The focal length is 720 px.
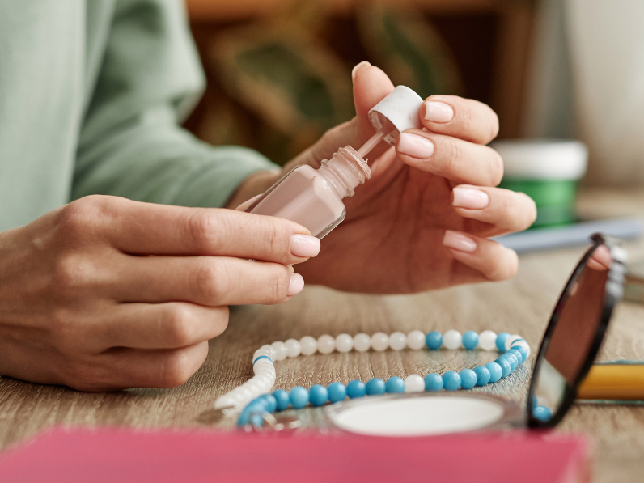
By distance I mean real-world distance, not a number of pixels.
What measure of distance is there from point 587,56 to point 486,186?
1.10 metres

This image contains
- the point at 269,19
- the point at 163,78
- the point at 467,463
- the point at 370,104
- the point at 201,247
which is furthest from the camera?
the point at 269,19

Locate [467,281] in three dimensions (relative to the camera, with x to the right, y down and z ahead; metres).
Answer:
(0.12, 0.03, 0.59)

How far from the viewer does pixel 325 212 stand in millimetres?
457

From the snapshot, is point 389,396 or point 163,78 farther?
point 163,78

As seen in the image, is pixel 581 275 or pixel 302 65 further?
pixel 302 65

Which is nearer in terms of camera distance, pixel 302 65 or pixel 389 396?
pixel 389 396

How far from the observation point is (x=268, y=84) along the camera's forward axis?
195 cm

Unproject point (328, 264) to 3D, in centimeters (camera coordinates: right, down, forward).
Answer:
(1, 2, 62)

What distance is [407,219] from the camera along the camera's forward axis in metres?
0.61

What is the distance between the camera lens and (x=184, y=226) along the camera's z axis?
1.31 feet

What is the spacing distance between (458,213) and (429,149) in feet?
0.30

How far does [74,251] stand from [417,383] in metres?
0.21

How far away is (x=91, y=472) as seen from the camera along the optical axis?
0.86ft

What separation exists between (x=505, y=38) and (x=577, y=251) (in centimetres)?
154

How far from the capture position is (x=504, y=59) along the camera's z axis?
2.25 meters

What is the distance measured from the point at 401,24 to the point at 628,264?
1374 mm

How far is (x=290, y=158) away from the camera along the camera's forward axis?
213cm

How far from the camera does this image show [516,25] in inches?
86.5

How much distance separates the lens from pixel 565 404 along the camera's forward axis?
312 millimetres

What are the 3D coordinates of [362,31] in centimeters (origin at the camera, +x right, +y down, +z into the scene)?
(13, -66, 227)

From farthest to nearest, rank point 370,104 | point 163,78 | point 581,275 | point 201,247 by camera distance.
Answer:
point 163,78 → point 370,104 → point 201,247 → point 581,275

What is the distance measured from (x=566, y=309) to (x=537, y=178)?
72 centimetres
